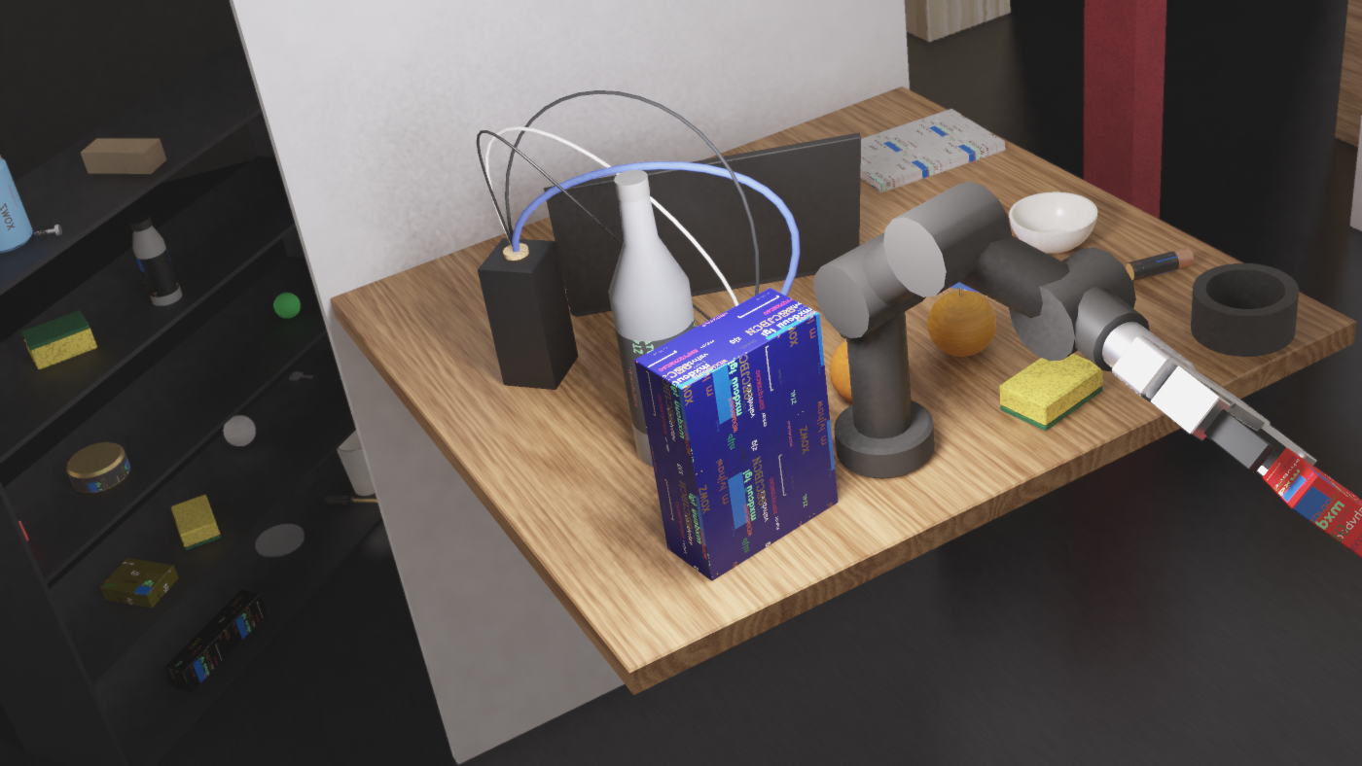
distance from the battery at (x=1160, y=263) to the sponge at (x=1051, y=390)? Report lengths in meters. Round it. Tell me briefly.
About 0.3 m.
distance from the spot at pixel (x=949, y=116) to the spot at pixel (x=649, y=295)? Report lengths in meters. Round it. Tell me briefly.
About 0.8 m.
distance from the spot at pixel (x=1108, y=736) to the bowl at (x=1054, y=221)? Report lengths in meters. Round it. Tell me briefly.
About 0.8 m.
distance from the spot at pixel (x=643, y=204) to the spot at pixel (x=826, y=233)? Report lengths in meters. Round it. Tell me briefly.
About 0.4 m.
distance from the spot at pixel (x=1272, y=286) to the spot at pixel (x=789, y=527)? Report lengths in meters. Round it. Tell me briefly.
About 0.6 m.
